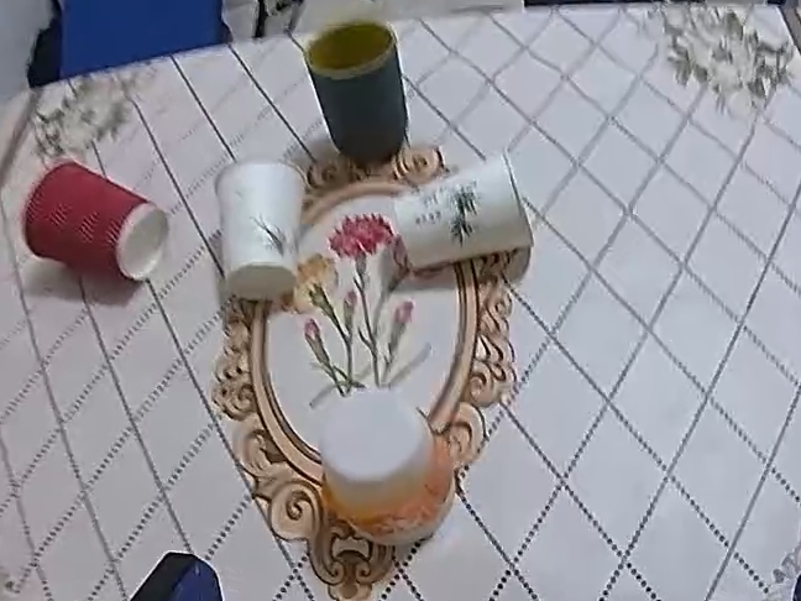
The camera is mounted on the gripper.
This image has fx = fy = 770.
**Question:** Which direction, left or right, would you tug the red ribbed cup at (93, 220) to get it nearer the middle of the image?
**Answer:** right

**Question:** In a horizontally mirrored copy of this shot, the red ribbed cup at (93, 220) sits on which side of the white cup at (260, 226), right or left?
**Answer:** right

